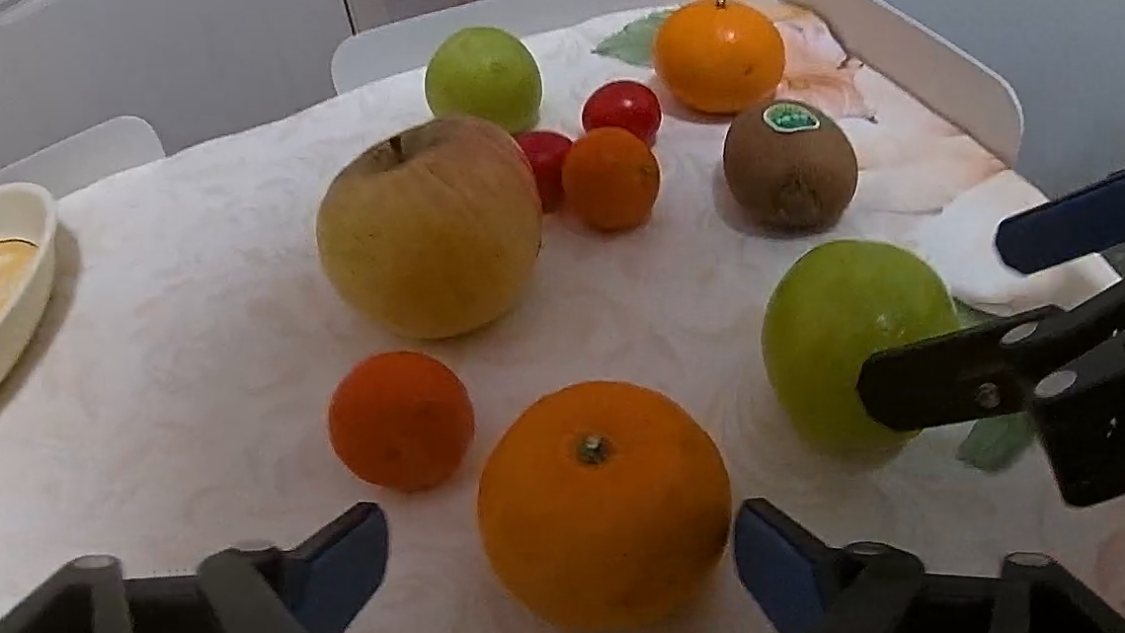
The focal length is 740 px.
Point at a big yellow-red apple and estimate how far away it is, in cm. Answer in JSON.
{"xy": [430, 228], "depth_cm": 20.2}
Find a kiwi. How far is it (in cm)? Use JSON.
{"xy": [790, 169], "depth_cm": 23.9}
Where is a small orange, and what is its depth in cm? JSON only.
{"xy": [609, 179], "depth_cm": 25.4}
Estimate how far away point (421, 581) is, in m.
0.183
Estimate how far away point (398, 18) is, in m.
1.153
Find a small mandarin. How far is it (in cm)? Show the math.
Pixel: (400, 421)
Opposite edges: (334, 393), (468, 448)
Size in the image = √((468 − 334)² + (448 − 393)²) = 145 px
Physical size ≈ 3.9 cm
Depth = focal length × physical size ÷ size in the image = 740 × 3.9 ÷ 145 = 19.9 cm
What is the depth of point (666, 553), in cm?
14.4
